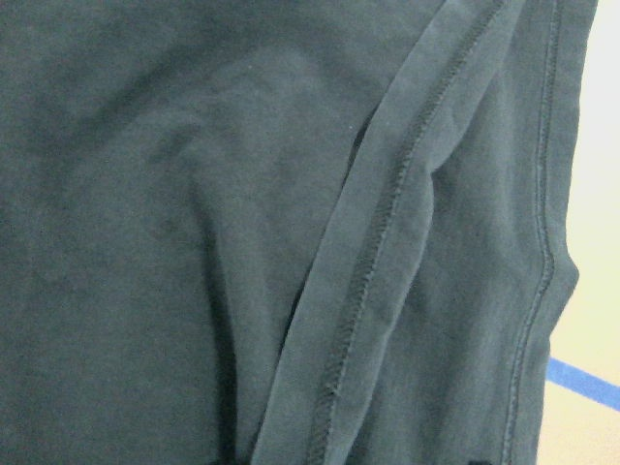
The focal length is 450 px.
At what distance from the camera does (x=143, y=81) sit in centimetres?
16.5

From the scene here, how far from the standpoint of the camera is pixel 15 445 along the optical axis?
13.8 centimetres

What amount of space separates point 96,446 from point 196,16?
0.15 meters

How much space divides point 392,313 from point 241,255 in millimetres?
60

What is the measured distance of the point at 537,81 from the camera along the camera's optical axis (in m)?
0.21

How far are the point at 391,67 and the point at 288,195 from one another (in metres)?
0.07

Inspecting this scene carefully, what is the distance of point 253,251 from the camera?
16.0cm

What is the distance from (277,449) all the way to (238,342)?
0.04 meters

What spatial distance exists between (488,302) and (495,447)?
0.06 m

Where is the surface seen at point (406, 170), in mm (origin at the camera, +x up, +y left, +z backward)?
(24, -38, -178)

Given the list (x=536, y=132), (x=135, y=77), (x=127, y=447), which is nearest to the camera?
(x=127, y=447)

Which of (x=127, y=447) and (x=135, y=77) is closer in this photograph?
(x=127, y=447)

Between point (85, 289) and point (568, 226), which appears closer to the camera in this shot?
point (85, 289)

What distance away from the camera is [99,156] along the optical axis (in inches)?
6.18

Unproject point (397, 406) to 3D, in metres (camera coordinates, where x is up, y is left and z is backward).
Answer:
(-0.064, -0.032, -0.165)

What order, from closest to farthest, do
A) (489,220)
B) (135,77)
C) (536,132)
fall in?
(135,77) → (489,220) → (536,132)

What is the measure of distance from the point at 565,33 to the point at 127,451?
263 millimetres

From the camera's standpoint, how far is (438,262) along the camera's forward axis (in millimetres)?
182

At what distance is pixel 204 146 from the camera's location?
0.537 feet

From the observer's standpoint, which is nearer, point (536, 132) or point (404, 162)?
point (404, 162)

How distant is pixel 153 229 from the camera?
0.16 m

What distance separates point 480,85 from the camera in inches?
7.80

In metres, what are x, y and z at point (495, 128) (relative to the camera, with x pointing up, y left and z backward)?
(0.045, -0.082, -0.198)
